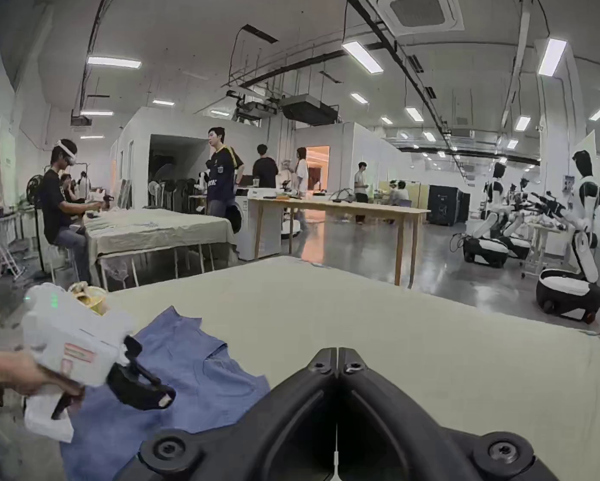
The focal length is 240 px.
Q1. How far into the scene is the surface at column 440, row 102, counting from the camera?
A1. The surface at column 440, row 102 sits about 704.8 centimeters away.

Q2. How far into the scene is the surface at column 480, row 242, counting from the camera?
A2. The surface at column 480, row 242 sits about 277.3 centimeters away.

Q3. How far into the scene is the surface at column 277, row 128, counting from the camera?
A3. The surface at column 277, row 128 sits about 776.7 centimeters away.

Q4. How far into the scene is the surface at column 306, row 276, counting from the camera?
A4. The surface at column 306, row 276 sits about 107.6 centimeters away.

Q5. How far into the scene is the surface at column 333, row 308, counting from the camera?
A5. The surface at column 333, row 308 sits about 76.5 centimeters away.

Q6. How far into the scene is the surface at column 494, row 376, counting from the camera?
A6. The surface at column 494, row 376 sits about 37.0 centimeters away.

